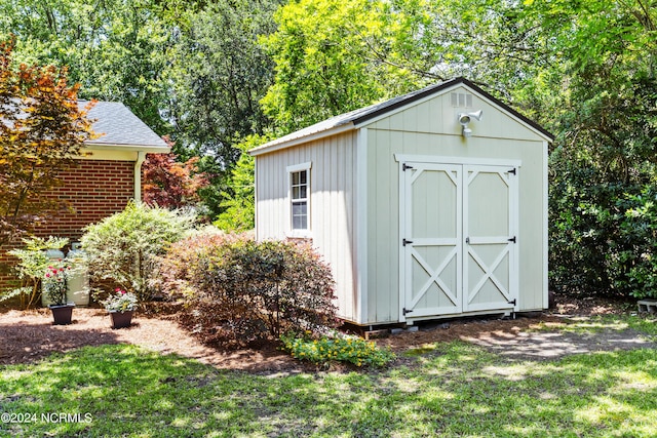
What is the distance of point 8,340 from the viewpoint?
638 centimetres

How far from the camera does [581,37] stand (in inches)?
339

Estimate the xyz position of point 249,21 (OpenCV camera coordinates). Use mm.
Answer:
(-2889, -7290, 20484)

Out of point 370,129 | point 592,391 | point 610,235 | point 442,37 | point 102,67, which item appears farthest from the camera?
point 102,67

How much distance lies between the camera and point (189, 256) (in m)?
7.22

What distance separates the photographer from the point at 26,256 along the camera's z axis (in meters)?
8.11

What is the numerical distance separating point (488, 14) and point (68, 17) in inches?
696

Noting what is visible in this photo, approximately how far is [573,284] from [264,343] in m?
6.41

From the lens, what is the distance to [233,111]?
23109mm

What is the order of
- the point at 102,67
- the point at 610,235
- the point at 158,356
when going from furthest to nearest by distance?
1. the point at 102,67
2. the point at 610,235
3. the point at 158,356

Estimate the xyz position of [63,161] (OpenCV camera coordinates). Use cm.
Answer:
(-307, -66, 644)

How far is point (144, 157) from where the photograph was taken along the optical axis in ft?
32.7

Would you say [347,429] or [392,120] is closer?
[347,429]

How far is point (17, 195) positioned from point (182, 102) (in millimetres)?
17725

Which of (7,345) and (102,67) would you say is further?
(102,67)

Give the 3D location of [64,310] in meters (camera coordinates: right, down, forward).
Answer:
(-3.51, 1.21, 7.40)

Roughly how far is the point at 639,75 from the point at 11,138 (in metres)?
8.85

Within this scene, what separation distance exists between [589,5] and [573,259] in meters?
4.37

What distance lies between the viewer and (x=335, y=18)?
15148mm

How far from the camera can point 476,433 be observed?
3.76 m

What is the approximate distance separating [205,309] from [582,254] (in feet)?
22.4

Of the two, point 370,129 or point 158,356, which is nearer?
point 158,356

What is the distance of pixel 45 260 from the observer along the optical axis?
825cm
